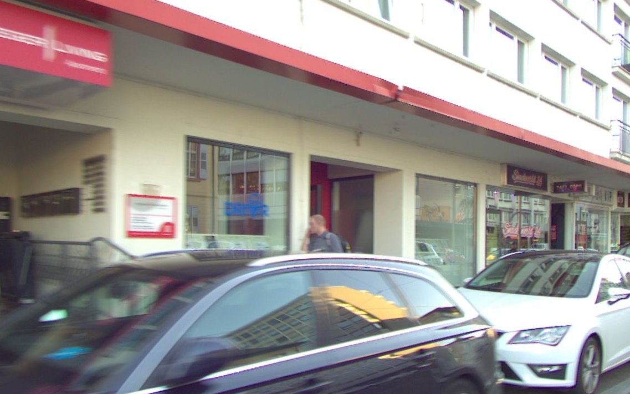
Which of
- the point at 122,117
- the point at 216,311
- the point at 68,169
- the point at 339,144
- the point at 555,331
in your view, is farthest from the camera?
the point at 339,144

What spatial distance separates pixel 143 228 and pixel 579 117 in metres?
15.0

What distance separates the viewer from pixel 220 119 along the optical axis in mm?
7563

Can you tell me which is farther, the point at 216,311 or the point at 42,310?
the point at 216,311

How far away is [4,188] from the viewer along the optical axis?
8708 millimetres

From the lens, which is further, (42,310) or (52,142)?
(52,142)

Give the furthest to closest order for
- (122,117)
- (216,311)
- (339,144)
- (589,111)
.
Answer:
(589,111)
(339,144)
(122,117)
(216,311)

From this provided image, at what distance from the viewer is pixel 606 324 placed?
5.78 metres

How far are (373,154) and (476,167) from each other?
373cm

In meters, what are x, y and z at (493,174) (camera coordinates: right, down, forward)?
(4.15, -0.48, 13.38)

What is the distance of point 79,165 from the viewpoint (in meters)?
7.04

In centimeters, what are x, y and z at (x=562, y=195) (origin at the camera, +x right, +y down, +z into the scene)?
(725, -1, 1704)

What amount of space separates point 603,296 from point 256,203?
4513mm

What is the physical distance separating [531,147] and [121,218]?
9.05 meters

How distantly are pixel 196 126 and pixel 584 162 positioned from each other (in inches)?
430

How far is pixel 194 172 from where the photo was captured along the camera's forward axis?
3538 centimetres

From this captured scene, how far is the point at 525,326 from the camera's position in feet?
17.9

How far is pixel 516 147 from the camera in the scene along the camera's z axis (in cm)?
1222

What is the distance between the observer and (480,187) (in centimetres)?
1301

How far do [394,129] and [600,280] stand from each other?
470 cm

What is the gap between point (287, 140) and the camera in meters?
8.48

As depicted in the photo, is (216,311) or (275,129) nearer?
(216,311)

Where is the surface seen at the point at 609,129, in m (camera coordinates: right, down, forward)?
(9.70, -2.11, 19.45)
